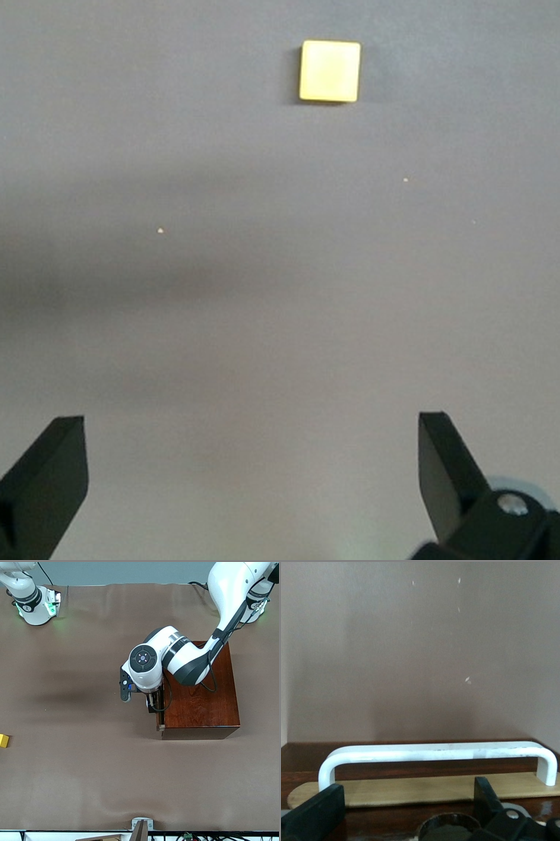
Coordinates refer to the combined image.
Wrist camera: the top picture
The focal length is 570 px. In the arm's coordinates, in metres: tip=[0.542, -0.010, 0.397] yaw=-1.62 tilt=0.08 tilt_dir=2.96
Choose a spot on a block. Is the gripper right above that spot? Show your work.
Block: at (332, 72)
Going straight down, the gripper lands at: (278, 202)
Error right in the image ≈ 0.049 m
Error up in the image ≈ 0.121 m
Image right, in the arm's axes = (cos(yaw), sin(yaw)) = (cos(-1.62), sin(-1.62)) = (-0.049, -0.999)
Image up, in the arm's axes = (-sin(yaw), cos(yaw)) = (0.999, -0.049)
Move = error right × image right + error up × image up = 0.049 × (-0.049, -0.999) + 0.121 × (0.999, -0.049) = (0.118, -0.055) m
New position = tip + move = (0.542, -0.010) + (0.118, -0.055) = (0.660, -0.065) m
Length of the move = √(0.118² + (-0.055)²) = 0.130 m
Lined up (within 0.02 m)? 0.130 ≥ 0.02, so no
